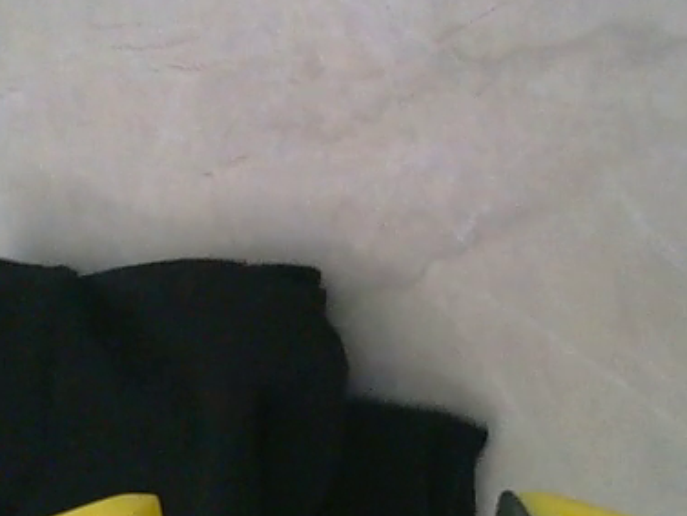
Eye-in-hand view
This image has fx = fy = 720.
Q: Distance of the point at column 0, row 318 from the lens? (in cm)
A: 17
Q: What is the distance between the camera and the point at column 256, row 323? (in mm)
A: 140
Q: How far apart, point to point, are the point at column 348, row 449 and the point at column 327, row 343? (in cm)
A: 2
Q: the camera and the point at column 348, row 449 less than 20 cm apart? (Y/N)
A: Y.
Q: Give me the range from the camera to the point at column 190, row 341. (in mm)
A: 143
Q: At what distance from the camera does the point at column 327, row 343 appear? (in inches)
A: 6
